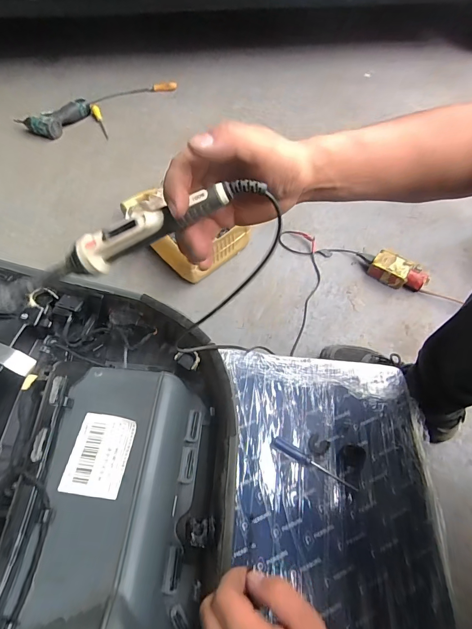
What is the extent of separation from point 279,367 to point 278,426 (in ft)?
0.28

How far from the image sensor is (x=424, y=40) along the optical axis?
166.2 centimetres

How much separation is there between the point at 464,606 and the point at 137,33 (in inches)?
80.05

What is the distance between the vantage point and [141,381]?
400 millimetres

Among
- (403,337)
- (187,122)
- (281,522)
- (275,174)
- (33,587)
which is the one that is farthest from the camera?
(187,122)

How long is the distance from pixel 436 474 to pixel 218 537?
454 millimetres

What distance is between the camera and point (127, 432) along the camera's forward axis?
361 millimetres

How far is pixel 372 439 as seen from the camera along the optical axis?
17.59 inches

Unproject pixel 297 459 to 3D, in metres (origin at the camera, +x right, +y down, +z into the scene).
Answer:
(0.080, 0.188, 0.428)

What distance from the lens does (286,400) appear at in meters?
0.47

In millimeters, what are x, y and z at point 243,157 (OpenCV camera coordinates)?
(5, -107, 225)

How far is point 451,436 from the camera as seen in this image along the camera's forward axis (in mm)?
595

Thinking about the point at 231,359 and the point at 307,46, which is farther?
the point at 307,46

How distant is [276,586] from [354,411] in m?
0.26

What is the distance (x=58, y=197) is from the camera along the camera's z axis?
3.166 ft

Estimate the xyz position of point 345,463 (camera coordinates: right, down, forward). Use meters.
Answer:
(0.141, 0.193, 0.428)

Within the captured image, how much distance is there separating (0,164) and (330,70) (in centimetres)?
143.2

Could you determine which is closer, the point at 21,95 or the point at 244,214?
the point at 244,214

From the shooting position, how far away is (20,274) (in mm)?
481

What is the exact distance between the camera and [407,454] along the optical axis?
1.431ft

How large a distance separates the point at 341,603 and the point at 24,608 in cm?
31.1

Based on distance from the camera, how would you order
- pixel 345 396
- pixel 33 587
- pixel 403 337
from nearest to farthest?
pixel 33 587 < pixel 345 396 < pixel 403 337
